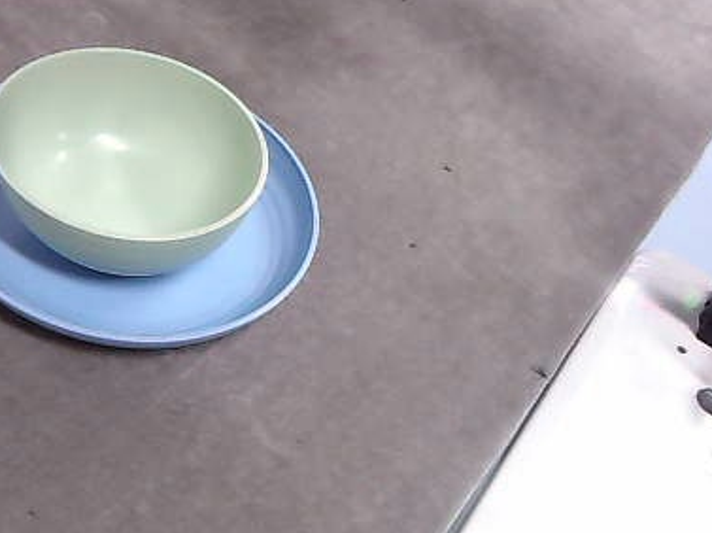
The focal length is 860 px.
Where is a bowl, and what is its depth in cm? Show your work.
Position in the image: (129, 159)
Endpoints: (32, 62), (216, 247)
Span in the image = √((216 − 32)² + (247 − 62)²) = 261 px
Physical span ≈ 13.3 cm
Distance from the camera = focal length × physical span ÷ span in the image = 860 × 13.3 ÷ 261 = 43.8 cm
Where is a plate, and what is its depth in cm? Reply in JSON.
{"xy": [242, 280], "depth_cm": 46.0}
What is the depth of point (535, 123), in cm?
61.1
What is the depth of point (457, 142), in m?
0.578
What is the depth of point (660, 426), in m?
0.473
